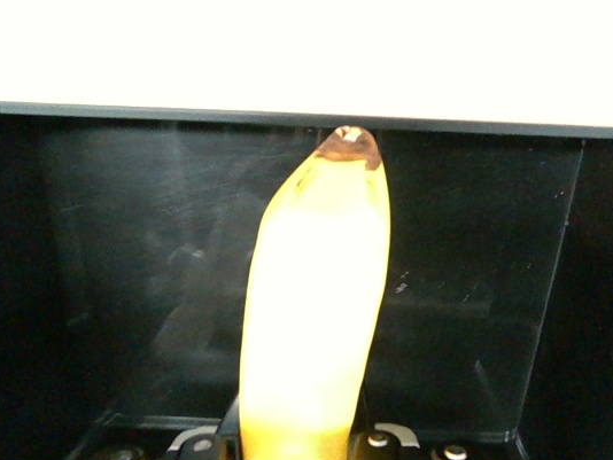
(1) Please compute the straight-line distance between the box wall at x=98, y=177 and the banana at x=310, y=337. [m] Return JSON.
Solution: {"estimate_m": 0.208}
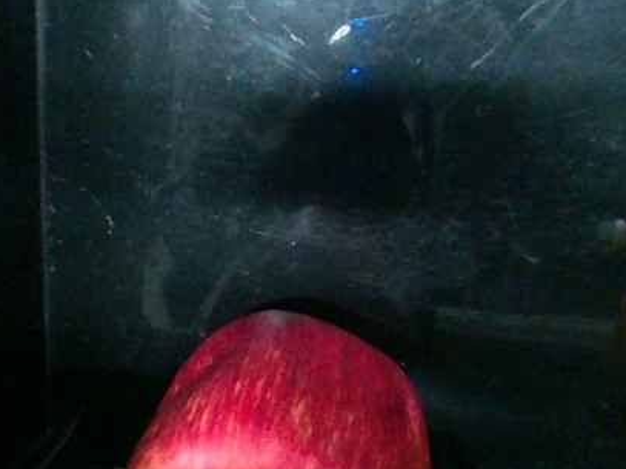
(2) Please compute the straight-line distance between the spot at x=620, y=122 and the red apple at x=279, y=454. [m] Return JSON.
Solution: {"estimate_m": 0.106}
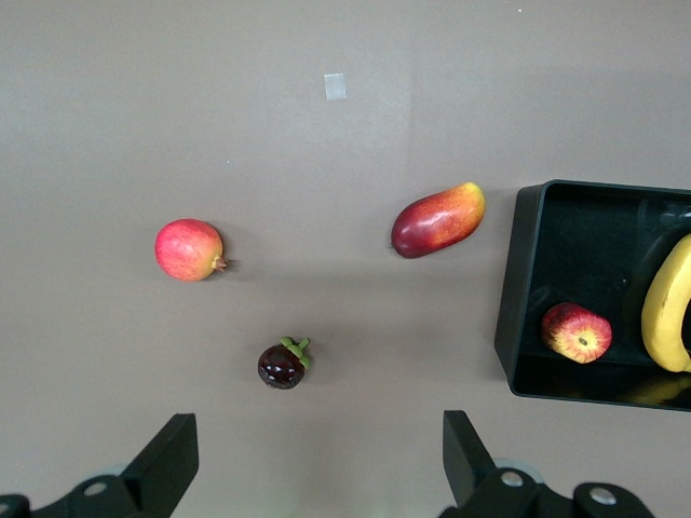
(3) Please compute the straight-line distance between the banana at x=669, y=308 and the spot at x=642, y=475. [m] Return JSON.
Solution: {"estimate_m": 0.266}
